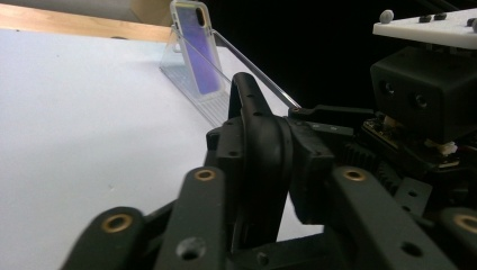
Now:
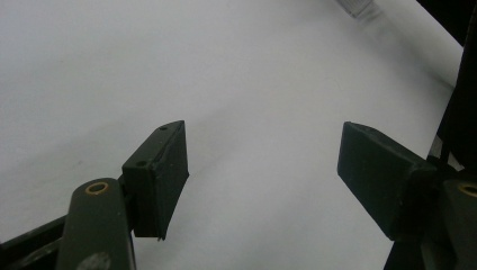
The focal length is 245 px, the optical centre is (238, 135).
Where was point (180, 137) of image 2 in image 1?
on the gripper
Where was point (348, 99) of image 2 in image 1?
out of view
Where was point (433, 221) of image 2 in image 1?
on the gripper
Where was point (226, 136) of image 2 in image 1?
out of view
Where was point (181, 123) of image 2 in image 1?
on the gripper
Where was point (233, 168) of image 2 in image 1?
out of view
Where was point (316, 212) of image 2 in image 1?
out of view
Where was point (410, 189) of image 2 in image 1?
on the gripper
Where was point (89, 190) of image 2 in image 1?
on the gripper
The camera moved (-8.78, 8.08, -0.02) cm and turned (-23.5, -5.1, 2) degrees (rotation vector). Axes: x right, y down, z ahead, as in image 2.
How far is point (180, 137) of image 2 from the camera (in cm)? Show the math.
Same point in image 1: it moves with the camera, so can't triangulate
Depth: about 9.5 cm
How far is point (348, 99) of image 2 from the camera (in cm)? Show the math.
Same point in image 1: out of view, so can't triangulate
Depth: about 24.7 cm
